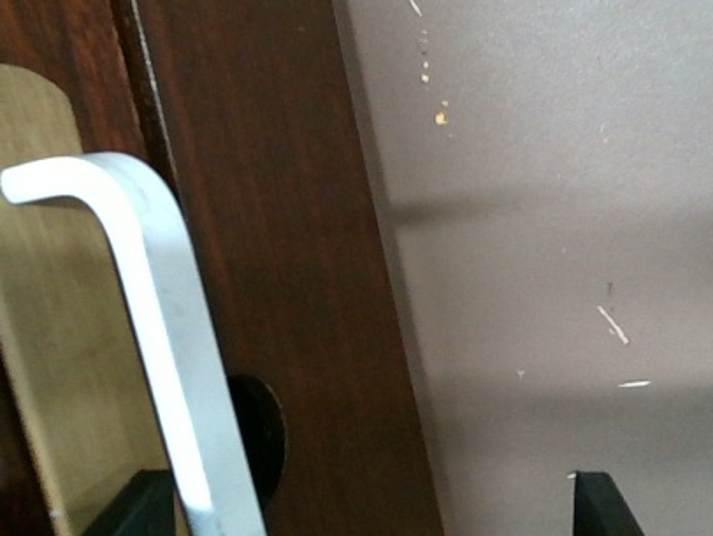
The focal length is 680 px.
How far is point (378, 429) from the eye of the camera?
0.837 ft

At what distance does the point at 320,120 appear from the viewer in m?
0.242

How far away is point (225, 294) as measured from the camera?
19.1cm

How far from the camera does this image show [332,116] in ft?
0.820

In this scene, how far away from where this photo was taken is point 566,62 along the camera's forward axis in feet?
0.744

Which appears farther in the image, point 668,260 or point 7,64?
point 668,260

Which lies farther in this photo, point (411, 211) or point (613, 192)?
point (411, 211)

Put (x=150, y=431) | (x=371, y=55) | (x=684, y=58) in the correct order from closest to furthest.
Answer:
(x=150, y=431)
(x=684, y=58)
(x=371, y=55)

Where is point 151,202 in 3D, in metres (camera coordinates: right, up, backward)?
(-0.038, 0.012, -0.130)

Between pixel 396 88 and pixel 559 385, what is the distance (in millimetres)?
131

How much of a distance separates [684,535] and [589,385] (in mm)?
67

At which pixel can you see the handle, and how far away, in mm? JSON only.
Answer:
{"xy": [169, 331], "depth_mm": 128}

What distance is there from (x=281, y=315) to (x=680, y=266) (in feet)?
0.446

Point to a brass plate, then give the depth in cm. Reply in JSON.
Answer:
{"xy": [28, 311], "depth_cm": 14.0}

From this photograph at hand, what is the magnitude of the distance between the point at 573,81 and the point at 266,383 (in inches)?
5.62

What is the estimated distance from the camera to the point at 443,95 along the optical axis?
0.251 meters

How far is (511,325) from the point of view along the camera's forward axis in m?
0.263

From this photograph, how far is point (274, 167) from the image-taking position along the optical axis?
8.48 inches

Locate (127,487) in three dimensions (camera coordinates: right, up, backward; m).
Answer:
(-0.047, -0.045, -0.148)
